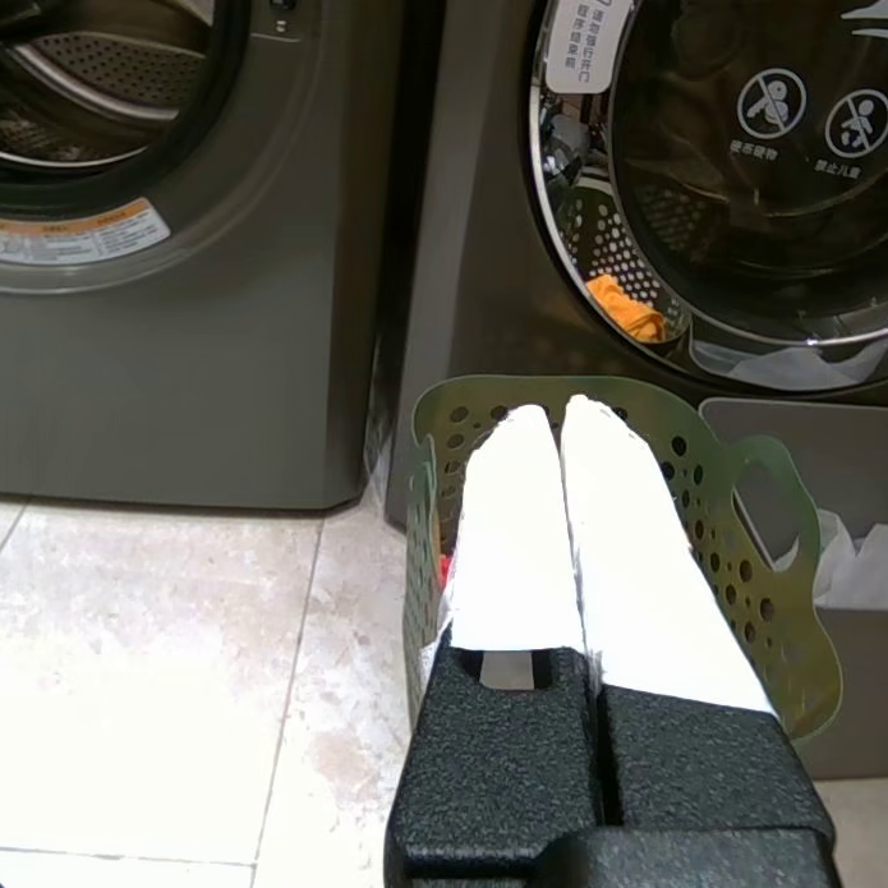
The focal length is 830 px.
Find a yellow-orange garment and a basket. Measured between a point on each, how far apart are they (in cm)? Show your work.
Yellow-orange garment: pixel (635, 314), depth ≈ 78.8 cm
Basket: pixel (767, 602), depth ≈ 65.6 cm
Difference across the image ≈ 26.5 cm
Depth difference = 78.8 − 65.6 = 13.2 cm
Distance = √(difference across the image² + depth difference²) = √(26.5² + 13.2²) = 29.6 cm
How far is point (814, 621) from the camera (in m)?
0.594
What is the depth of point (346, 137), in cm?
71.8
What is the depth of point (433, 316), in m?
0.817
